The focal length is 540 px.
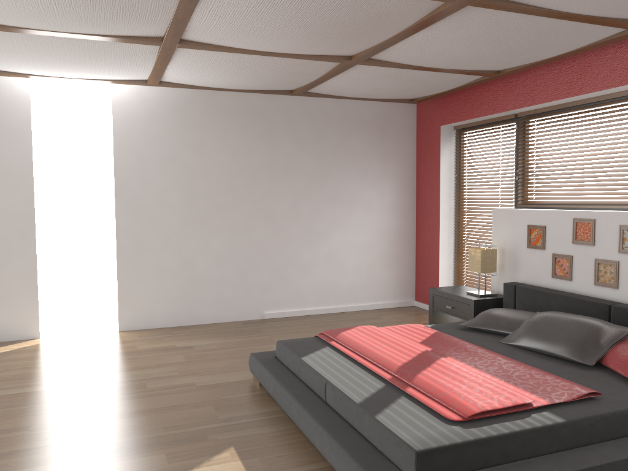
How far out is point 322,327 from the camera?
553cm

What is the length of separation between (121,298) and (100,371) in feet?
4.43

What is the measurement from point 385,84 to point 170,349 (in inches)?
119

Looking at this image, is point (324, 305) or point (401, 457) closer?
point (401, 457)

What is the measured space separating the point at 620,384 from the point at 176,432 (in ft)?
7.96

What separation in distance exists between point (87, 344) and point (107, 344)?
178 millimetres

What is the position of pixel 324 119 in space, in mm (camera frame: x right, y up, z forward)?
(113, 1286, 6048)

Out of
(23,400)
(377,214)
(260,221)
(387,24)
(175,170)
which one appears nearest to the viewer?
(387,24)

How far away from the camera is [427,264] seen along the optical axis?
6338 mm

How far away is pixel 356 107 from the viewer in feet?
20.3

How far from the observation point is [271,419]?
127 inches

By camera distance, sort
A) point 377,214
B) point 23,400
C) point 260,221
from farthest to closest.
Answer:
point 377,214
point 260,221
point 23,400

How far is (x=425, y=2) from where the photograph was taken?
3.00 meters

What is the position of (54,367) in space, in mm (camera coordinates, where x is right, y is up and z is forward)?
(-2033, -1030, 4256)

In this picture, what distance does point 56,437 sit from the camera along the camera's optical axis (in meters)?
2.99

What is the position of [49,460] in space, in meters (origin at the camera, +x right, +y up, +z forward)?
(-1.32, -1.13, 2.73)

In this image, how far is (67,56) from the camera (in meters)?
3.89

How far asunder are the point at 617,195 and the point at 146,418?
12.4 ft

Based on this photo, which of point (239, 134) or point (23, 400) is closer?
point (23, 400)

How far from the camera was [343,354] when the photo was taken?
347cm

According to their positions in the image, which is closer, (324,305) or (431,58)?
(431,58)

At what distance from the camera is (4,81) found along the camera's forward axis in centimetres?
491

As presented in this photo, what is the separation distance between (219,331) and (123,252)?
4.01 ft
